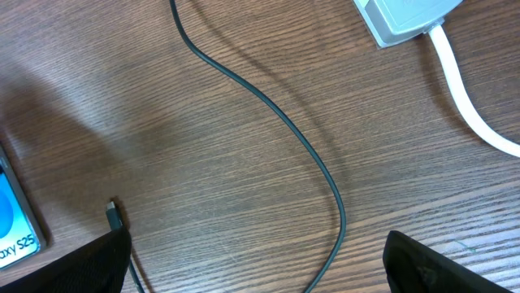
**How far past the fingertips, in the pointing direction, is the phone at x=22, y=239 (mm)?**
101

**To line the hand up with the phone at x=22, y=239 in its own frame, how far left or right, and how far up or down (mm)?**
207 to the left, 99 down

